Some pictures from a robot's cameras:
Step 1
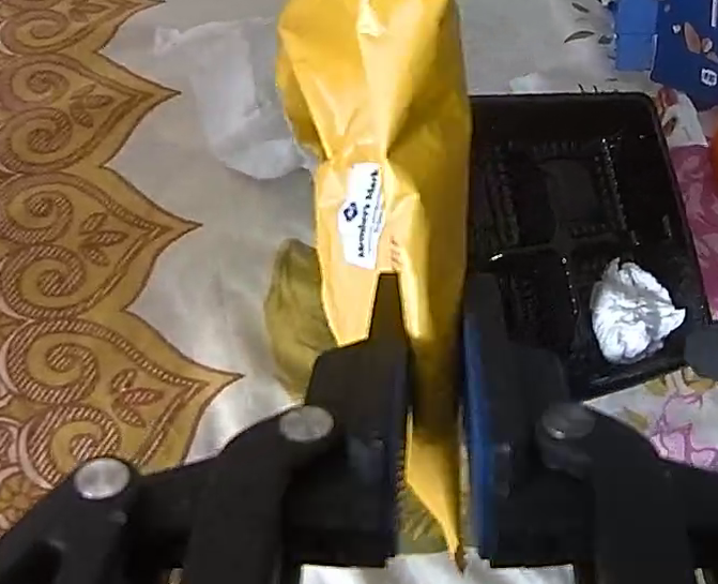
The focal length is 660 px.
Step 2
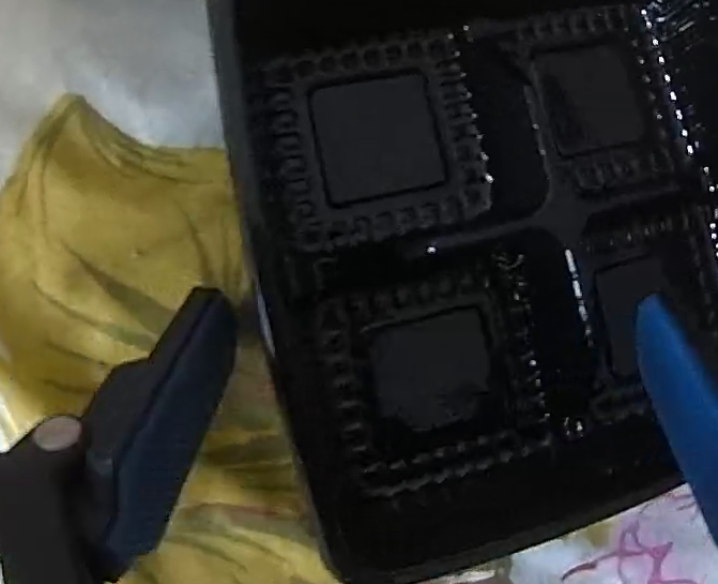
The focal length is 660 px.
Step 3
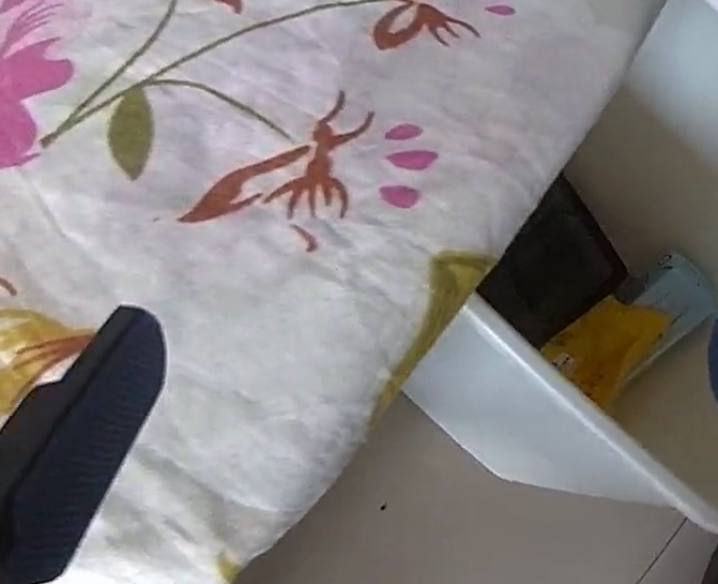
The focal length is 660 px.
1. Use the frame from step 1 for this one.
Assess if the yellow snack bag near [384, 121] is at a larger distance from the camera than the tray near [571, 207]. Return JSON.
{"result": false}
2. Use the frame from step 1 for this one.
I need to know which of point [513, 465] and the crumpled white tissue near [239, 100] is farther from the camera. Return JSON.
{"result": "crumpled white tissue near [239, 100]"}
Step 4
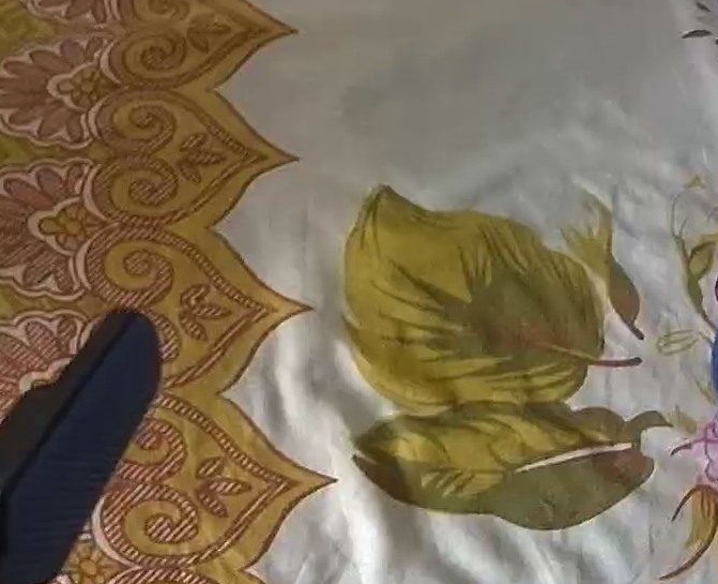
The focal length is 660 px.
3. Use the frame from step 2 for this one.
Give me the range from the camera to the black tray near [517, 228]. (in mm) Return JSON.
{"result_mm": 125}
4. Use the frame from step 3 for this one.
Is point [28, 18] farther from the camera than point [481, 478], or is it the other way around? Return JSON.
{"result": "point [481, 478]"}
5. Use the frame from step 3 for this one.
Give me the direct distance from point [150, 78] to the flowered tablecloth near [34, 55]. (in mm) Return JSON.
{"result_mm": 38}
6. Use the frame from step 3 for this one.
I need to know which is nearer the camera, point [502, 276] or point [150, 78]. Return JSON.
{"result": "point [150, 78]"}
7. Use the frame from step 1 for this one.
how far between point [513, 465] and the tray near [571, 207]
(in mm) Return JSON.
{"result_mm": 182}
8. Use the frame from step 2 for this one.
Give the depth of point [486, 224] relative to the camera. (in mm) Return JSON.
{"result_mm": 124}
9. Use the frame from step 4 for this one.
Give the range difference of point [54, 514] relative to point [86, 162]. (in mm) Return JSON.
{"result_mm": -150}
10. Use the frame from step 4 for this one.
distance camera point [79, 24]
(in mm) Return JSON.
{"result_mm": 247}
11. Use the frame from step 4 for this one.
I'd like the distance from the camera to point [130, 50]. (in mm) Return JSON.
{"result_mm": 245}
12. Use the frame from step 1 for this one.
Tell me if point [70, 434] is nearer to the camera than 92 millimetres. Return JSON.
{"result": false}
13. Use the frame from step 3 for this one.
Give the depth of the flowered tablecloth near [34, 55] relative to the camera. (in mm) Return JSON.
{"result_mm": 164}
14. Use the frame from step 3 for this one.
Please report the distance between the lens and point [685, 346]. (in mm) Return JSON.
{"result_mm": 412}
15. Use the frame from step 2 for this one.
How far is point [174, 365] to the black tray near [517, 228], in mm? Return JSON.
{"result_mm": 69}
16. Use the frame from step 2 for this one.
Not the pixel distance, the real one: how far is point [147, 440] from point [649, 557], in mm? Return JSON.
{"result_mm": 133}
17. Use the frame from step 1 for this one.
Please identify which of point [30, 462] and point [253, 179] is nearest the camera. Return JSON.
{"result": "point [30, 462]"}
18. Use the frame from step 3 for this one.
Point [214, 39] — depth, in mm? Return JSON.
{"result_mm": 173}
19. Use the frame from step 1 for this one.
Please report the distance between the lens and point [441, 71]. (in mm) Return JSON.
{"result_mm": 96}
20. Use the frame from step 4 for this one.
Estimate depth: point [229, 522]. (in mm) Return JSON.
{"result_mm": 206}
